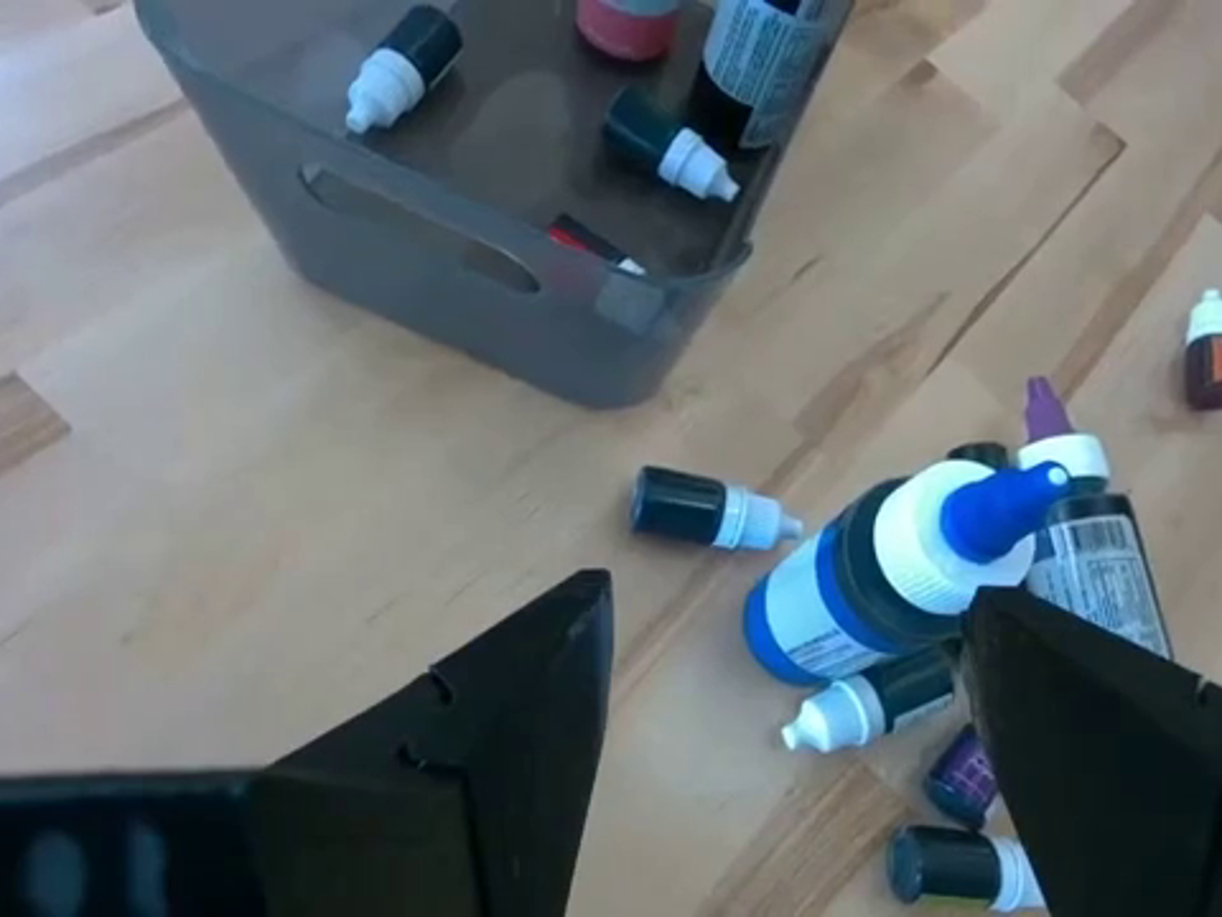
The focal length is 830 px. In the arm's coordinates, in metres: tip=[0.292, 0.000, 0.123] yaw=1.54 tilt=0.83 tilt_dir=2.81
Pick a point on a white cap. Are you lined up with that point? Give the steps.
White cap: at (841, 722)
Spot straight below the gripper: (609, 730)
Offset right in the picture ≈ 0.060 m
Offset up in the picture ≈ 0.002 m
Picture right, in the arm's axes = (cos(yaw), sin(yaw)) = (cos(1.54), sin(1.54)) = (0.031, 1.000)
Picture up, in the arm's axes = (-sin(yaw), cos(yaw)) = (-1.000, 0.031)
Move = offset right * picture right + offset up * picture up = 0.060 * (0.031, 1.000) + 0.002 * (-1.000, 0.031) = (0.000, 0.060) m
New position = tip + move = (0.292, 0.000) + (0.000, 0.060) = (0.292, 0.060) m
Distance to move = sqrt(0.000^2 + 0.060^2) = 0.060 m
Lined up (within 0.02 m)? 0.060 >= 0.02, so no
